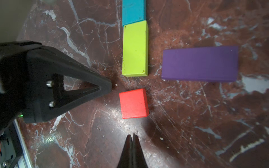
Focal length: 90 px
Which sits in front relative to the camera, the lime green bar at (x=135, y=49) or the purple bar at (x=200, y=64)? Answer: the purple bar
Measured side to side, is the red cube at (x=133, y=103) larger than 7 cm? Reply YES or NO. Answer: NO
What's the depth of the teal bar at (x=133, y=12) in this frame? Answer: roughly 11.7 cm
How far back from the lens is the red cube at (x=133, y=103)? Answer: roughly 10.8 cm
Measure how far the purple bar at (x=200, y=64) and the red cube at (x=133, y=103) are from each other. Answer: roughly 7.5 cm
